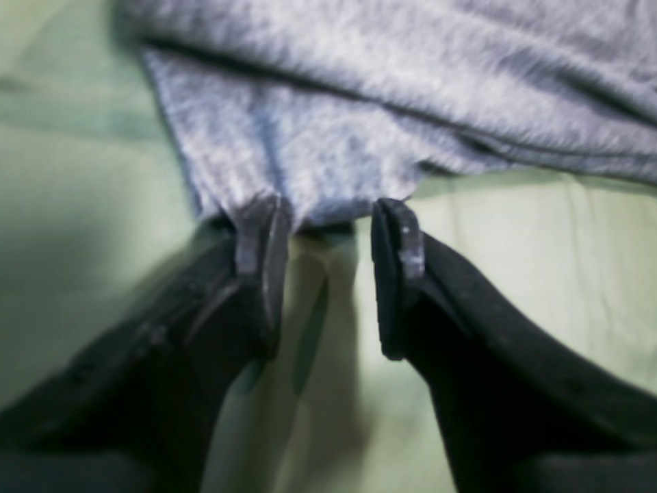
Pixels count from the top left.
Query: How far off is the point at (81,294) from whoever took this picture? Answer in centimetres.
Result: 9.6 centimetres
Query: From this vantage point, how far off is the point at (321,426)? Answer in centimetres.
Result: 12.2 centimetres
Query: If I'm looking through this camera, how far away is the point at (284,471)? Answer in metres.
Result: 0.116 metres
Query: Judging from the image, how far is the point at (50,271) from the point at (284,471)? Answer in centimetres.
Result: 8.8 centimetres
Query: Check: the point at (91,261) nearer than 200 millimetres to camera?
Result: yes
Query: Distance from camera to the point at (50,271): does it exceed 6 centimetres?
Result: yes
